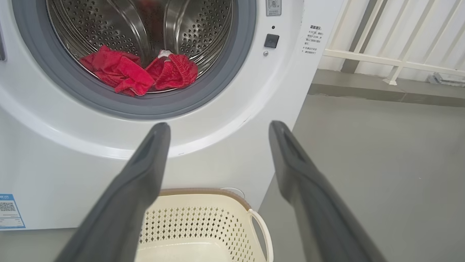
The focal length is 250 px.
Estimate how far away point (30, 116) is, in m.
0.385
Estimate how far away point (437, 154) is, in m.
1.133
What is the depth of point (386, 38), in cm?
150.8
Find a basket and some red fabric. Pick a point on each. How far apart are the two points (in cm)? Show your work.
Basket: at (199, 241), depth ≈ 57.0 cm
Red fabric: at (114, 64), depth ≈ 45.8 cm
Offset in the image plane ≈ 41.4 cm
Depth offset = 57.0 − 45.8 = 11.2 cm
Total distance = √(offset in the image plane² + depth offset²) = √(41.4² + 11.2²) = 42.9 cm
